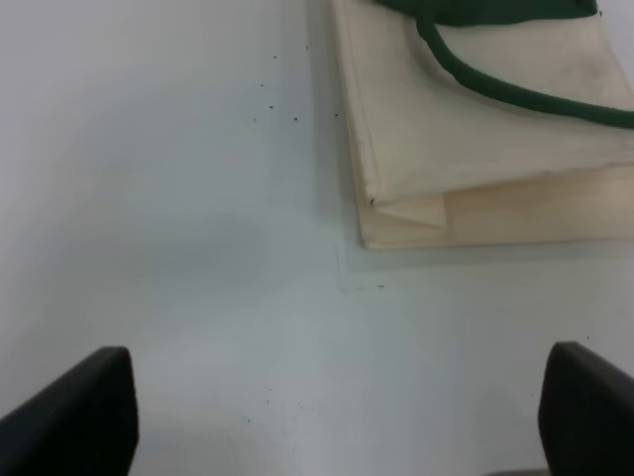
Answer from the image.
The distance from the camera to the surface at (264, 126) is 456 millimeters.
Along the camera's viewing axis, the surface at (485, 329) is 378 millimeters out.
The surface at (298, 302) lies at a distance from the surface at (197, 80) of about 209 millimeters.
The direct distance between the surface at (278, 172) and the surface at (485, 329) works out to 179 millimeters.
The surface at (298, 302) appears at a camera distance of 379 millimeters.
Out of the surface at (284, 102) and the surface at (530, 341), closest to the camera is the surface at (530, 341).
